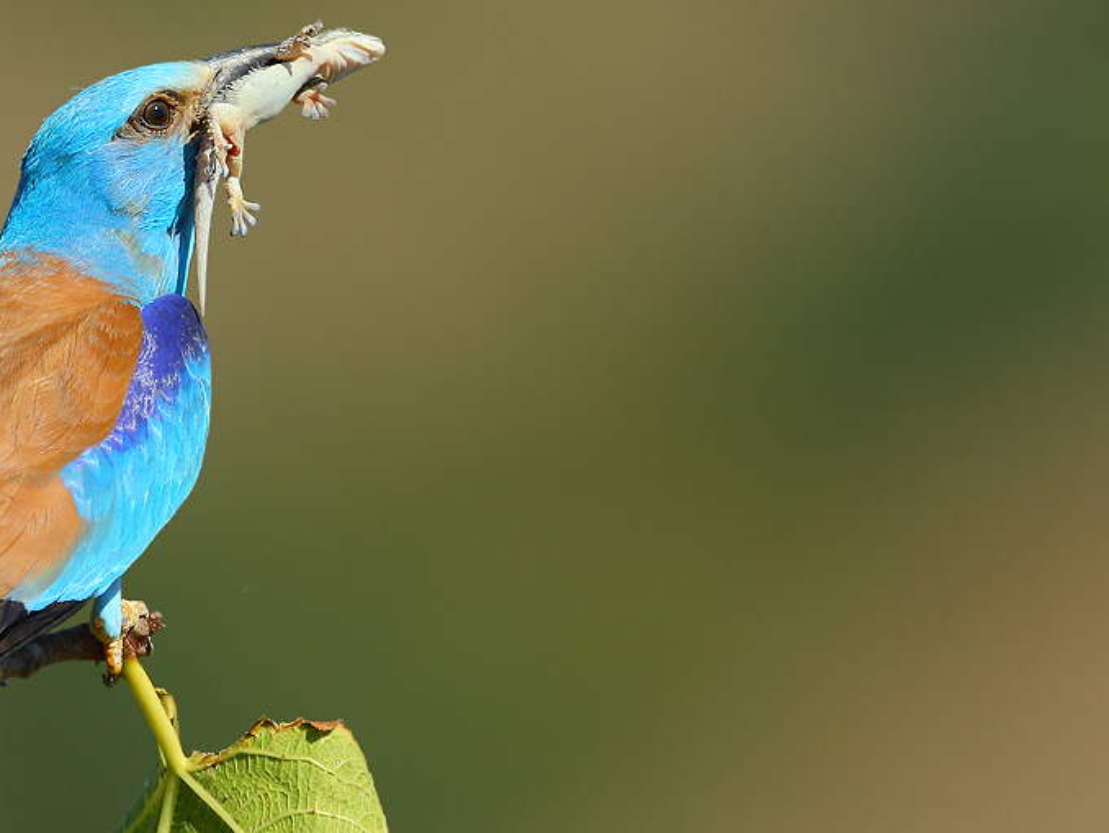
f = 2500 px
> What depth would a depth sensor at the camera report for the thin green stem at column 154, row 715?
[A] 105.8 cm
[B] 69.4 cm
B
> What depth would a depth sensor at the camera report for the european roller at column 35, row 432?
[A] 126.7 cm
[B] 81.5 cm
B
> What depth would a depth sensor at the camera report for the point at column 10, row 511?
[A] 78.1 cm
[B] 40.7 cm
A
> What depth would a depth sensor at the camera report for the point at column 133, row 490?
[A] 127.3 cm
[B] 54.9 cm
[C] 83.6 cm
C
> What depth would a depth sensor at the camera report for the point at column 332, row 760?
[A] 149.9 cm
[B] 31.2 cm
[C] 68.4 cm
C
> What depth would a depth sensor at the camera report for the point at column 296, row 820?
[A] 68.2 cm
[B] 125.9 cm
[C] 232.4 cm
A
